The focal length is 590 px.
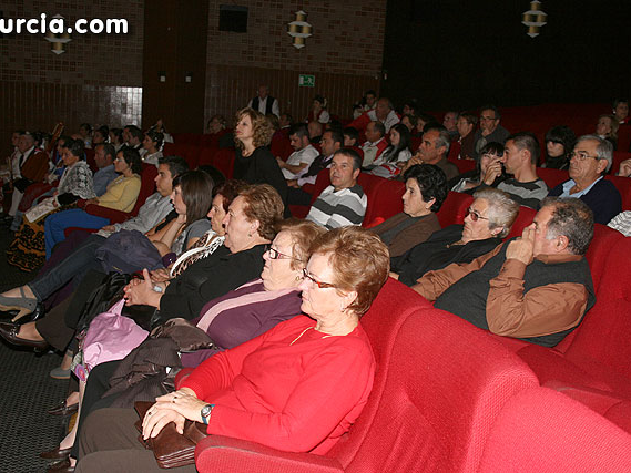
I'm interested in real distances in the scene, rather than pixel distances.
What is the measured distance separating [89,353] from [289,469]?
1248mm

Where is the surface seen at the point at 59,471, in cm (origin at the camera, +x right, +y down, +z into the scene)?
(-99, 91, 229)

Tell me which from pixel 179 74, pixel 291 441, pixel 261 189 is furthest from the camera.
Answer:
pixel 179 74

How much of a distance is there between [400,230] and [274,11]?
9.17 metres

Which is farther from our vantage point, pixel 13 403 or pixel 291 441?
pixel 13 403

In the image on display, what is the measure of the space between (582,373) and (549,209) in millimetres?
658

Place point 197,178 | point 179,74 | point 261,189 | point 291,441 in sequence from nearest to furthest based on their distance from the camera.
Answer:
point 291,441, point 261,189, point 197,178, point 179,74

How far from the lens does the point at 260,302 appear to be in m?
2.09

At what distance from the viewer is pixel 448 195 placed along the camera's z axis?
332 centimetres

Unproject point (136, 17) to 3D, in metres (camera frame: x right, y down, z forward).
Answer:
(-3.30, -4.06, 10.95)

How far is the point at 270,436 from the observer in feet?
4.78

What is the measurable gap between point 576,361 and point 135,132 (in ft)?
22.2

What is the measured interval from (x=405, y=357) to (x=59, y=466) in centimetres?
167

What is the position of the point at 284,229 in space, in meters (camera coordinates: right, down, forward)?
(-0.11, -0.02, 2.10)

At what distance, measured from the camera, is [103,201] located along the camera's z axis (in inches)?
198

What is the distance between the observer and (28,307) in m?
3.55

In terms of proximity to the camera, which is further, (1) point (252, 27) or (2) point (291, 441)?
(1) point (252, 27)

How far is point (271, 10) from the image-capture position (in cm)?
1124

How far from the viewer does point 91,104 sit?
11113 mm

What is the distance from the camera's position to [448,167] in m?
4.70

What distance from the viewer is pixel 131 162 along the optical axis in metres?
5.19

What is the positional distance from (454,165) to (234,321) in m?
3.11

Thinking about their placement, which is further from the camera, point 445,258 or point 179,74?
point 179,74
